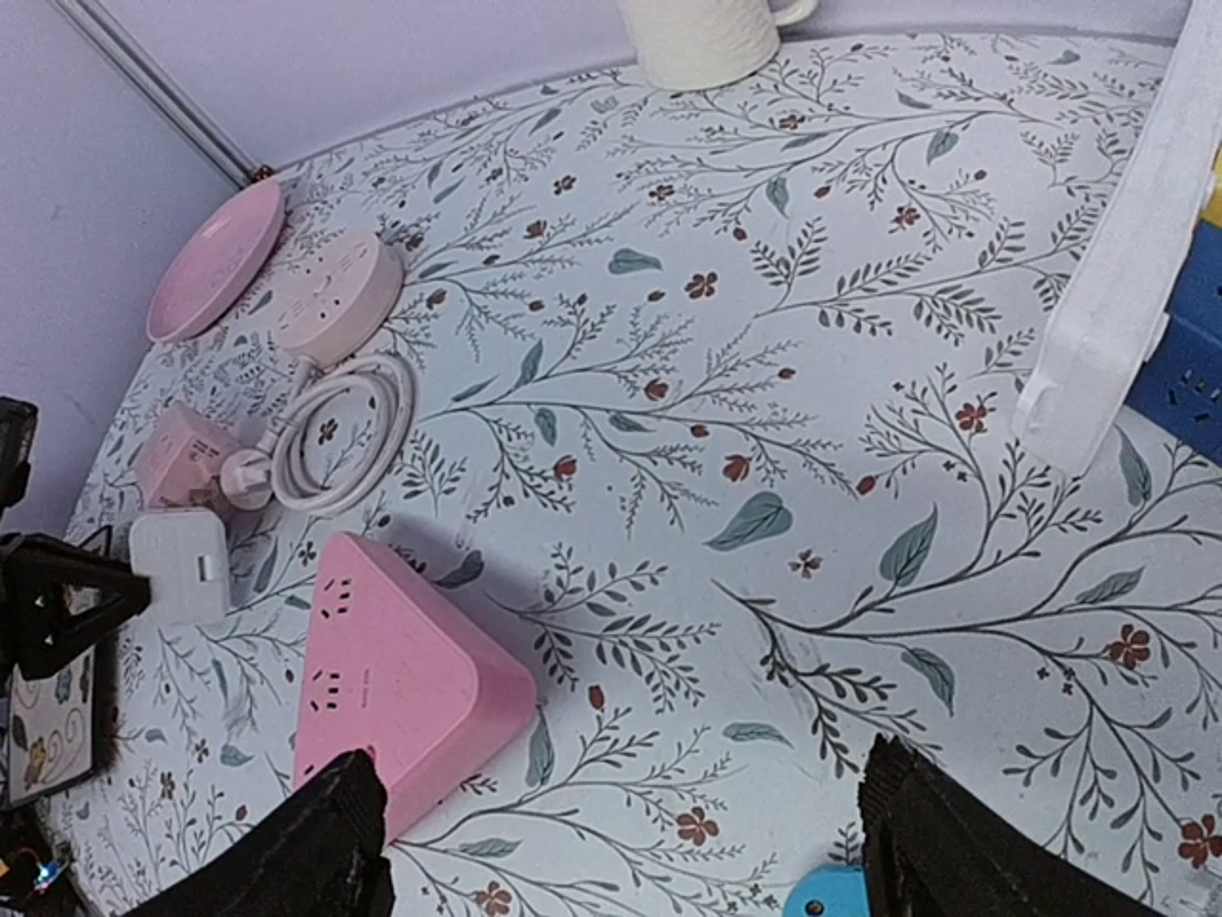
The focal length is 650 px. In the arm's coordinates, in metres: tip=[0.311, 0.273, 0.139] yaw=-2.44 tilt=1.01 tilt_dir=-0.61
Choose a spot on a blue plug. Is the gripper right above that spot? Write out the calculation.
Blue plug: at (833, 889)
Where the gripper would land: (766, 784)
Error right in the image ~ 0.022 m
Error up in the image ~ -0.037 m
Image right, in the arm's axes = (cos(yaw), sin(yaw)) = (cos(-2.44), sin(-2.44)) = (-0.764, -0.645)
Image up, in the arm's axes = (-sin(yaw), cos(yaw)) = (0.645, -0.764)
Move = error right * image right + error up * image up = 0.022 * (-0.764, -0.645) + (-0.037) * (0.645, -0.764) = (-0.041, 0.014) m
New position = tip + move = (0.311, 0.273) + (-0.041, 0.014) = (0.270, 0.287) m
Length of the move = sqrt((-0.041)**2 + 0.014**2) = 0.043 m
Lined up (within 0.02 m)? 0.043 >= 0.02, so no
